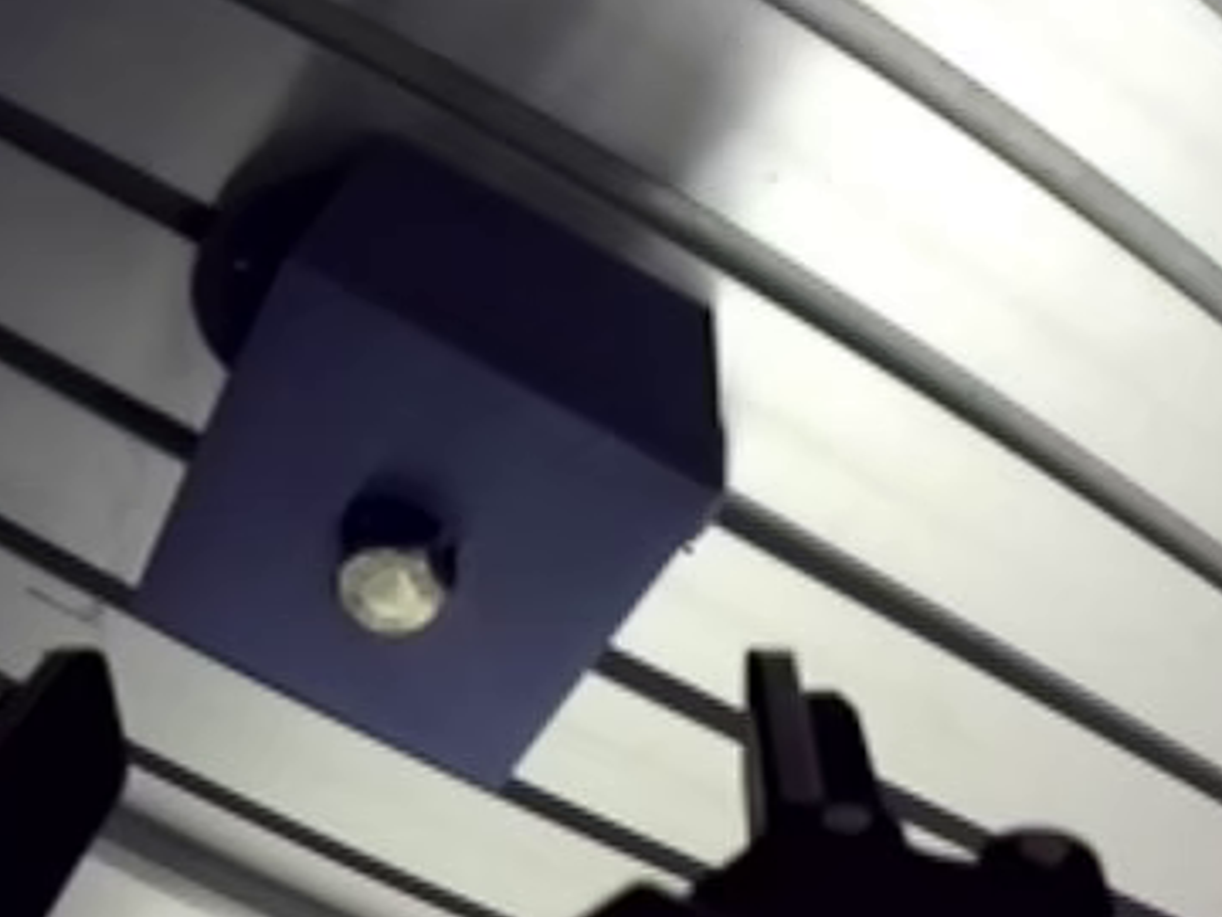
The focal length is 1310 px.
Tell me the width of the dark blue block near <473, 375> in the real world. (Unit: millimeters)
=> Something like 71 mm.
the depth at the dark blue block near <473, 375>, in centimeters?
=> It's roughly 18.8 cm from the lens.
